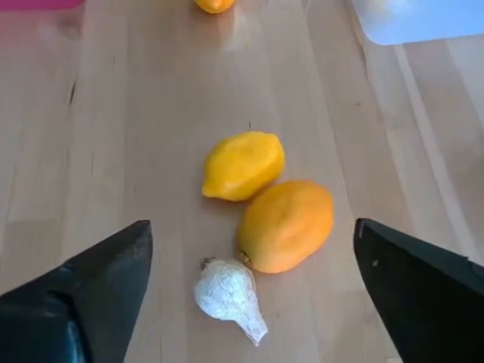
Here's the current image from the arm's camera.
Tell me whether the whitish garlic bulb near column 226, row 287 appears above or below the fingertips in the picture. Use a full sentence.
The whitish garlic bulb near column 226, row 287 appears below the fingertips in the picture.

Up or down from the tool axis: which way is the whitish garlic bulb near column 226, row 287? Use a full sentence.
For pointing at the whitish garlic bulb near column 226, row 287, the required vertical shift in gripper coordinates is down.

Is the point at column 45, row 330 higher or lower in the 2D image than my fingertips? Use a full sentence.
In the 2D image, the point at column 45, row 330 appears lower than the fingertips.

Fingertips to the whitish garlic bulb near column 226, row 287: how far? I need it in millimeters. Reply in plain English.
Straight-line range from the fingertips to the whitish garlic bulb near column 226, row 287: 113 millimeters.

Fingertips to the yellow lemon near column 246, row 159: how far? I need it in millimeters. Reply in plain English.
Straight-line range from the fingertips to the yellow lemon near column 246, row 159: 133 millimeters.

